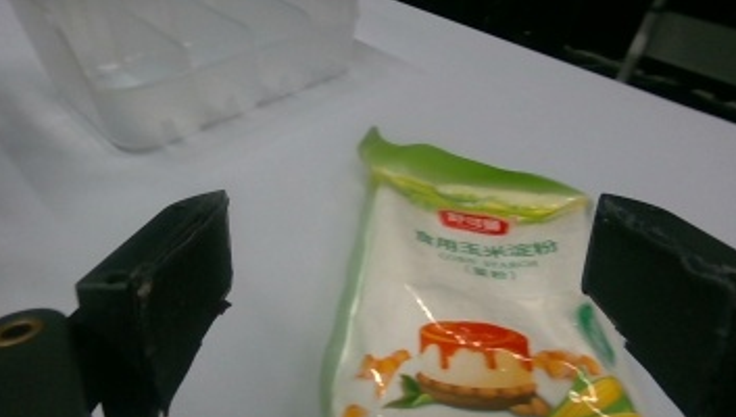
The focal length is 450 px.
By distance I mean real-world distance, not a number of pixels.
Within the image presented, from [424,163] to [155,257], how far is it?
0.241 m

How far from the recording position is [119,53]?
379 mm

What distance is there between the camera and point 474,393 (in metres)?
0.162

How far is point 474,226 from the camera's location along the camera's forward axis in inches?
10.11

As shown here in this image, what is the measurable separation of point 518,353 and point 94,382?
14.7 centimetres

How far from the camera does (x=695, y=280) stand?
0.068m

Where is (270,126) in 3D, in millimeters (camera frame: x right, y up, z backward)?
(-74, 62, -341)

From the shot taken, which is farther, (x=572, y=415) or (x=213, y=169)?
(x=213, y=169)

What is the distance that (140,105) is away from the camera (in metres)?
0.279

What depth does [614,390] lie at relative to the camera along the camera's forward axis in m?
0.167

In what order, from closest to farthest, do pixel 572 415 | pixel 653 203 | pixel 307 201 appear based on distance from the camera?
pixel 572 415, pixel 307 201, pixel 653 203

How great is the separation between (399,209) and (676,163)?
245 mm

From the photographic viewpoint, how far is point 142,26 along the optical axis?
15.07 inches

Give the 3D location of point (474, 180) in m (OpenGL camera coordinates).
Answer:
(0.068, 0.018, -0.289)

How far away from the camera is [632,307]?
0.267ft

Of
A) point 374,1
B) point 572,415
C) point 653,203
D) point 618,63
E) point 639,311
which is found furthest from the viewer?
point 618,63

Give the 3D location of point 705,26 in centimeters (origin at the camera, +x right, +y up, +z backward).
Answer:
(105.4, 57.0, -140.3)

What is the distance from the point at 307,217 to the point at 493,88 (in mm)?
238

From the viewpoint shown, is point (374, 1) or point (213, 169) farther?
point (374, 1)

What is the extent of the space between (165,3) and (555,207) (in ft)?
1.180

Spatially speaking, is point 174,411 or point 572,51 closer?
point 174,411

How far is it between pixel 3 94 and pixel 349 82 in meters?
0.275

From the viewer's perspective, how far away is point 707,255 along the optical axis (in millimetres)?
69
